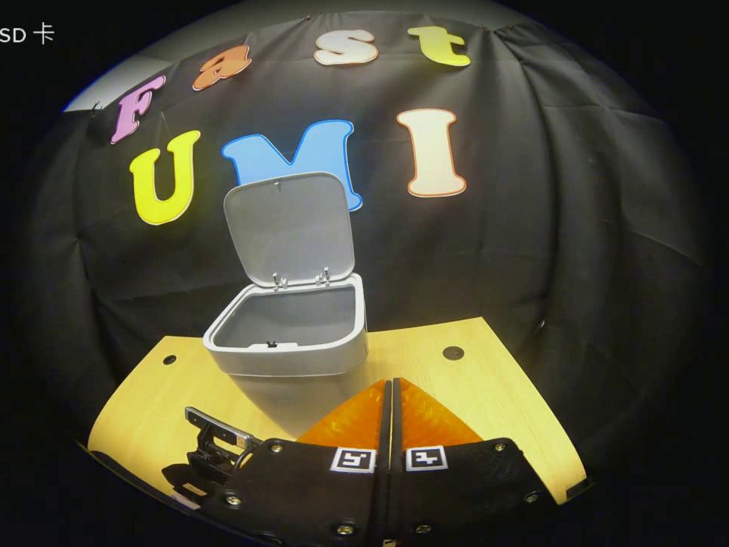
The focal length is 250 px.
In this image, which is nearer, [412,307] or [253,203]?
[253,203]

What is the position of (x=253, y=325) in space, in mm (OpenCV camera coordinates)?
(-189, 96, 371)

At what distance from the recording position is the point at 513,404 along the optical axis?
13.62 inches

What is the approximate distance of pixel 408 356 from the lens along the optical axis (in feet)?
1.812

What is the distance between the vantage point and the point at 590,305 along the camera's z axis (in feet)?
1.472

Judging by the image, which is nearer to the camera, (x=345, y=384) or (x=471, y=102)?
(x=345, y=384)

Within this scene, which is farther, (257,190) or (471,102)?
(471,102)

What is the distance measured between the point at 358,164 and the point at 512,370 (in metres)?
0.680

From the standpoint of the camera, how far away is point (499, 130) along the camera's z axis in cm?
50.4

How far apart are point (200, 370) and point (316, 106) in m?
0.855

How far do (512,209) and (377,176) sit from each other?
39.5 cm

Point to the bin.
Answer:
(288, 345)

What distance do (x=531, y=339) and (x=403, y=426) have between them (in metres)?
0.861

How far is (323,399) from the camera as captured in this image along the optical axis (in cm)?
26.1

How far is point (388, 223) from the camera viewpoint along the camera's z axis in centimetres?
63.2

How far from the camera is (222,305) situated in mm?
686

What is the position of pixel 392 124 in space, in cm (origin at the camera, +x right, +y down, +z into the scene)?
(5.7, -44.0, 52.2)

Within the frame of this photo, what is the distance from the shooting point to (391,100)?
489 millimetres
